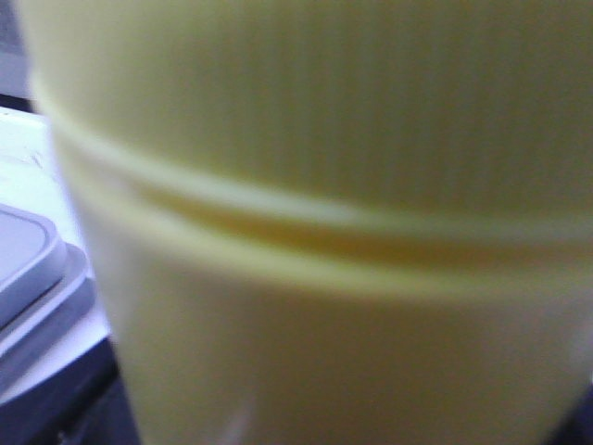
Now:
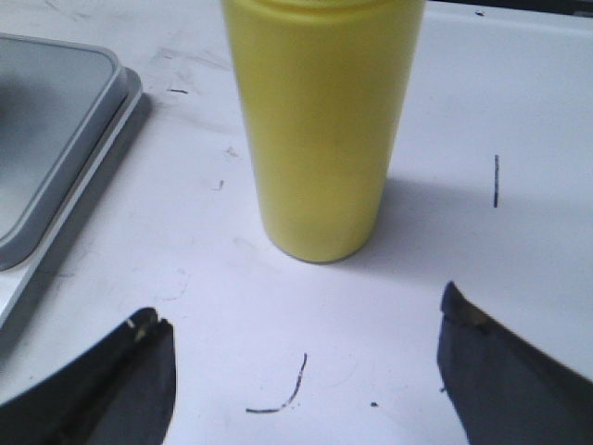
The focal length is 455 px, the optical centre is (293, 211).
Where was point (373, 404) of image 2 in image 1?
out of view
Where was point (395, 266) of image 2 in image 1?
out of view
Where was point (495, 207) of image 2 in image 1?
out of view
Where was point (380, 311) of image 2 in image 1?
out of view
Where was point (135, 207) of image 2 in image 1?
out of view
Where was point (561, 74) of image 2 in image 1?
out of view
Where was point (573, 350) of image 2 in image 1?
out of view
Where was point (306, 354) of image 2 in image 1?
out of view
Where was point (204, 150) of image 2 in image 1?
hidden
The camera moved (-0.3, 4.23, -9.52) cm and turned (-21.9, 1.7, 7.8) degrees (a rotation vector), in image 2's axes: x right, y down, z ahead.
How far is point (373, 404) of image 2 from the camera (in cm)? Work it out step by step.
In image 1: out of view, so can't triangulate
Depth ~ 19.9 cm
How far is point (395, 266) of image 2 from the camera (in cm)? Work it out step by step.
In image 1: out of view, so can't triangulate
Depth ~ 23.5 cm
